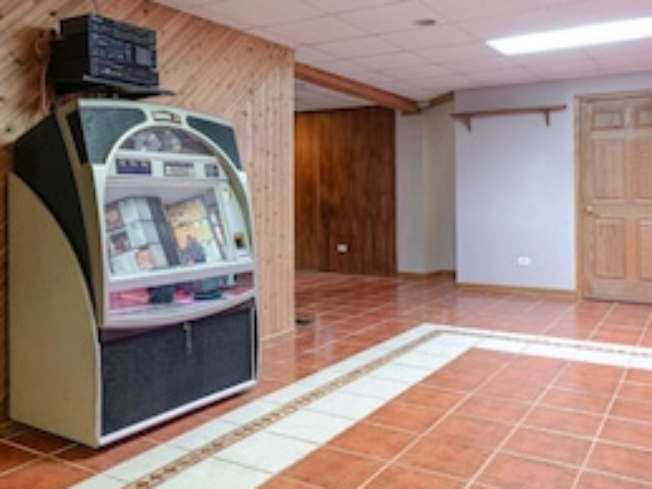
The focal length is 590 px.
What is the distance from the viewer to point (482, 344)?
4.84 m

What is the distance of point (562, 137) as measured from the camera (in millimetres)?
6816

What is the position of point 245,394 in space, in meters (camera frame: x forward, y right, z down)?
(3.67, -0.48, 0.91)

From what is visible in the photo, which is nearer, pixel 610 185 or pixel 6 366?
pixel 6 366

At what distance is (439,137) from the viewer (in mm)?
8661

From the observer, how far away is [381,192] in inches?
355

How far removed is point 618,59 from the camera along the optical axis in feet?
18.9

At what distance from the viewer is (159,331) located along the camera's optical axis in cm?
312

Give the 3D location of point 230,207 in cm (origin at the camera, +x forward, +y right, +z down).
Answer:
(363, -58, -23)

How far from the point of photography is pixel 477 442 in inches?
115

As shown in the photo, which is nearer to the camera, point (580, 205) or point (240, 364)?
point (240, 364)

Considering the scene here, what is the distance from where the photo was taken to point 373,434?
304cm

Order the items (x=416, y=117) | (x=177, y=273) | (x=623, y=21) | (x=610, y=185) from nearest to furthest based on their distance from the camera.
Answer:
(x=177, y=273) → (x=623, y=21) → (x=610, y=185) → (x=416, y=117)

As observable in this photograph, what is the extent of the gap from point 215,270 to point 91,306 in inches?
30.0

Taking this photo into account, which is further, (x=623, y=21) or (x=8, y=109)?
(x=623, y=21)

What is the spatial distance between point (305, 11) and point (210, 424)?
289 cm

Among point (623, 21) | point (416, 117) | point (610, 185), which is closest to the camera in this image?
point (623, 21)

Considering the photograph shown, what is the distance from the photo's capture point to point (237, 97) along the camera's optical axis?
15.6 feet

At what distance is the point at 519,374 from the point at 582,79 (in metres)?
4.17

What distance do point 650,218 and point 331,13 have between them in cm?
438

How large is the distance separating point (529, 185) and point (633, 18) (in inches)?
111

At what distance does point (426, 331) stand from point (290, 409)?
87.7 inches

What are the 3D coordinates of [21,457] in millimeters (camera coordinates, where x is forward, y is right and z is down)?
(2891, -1438, 1001)
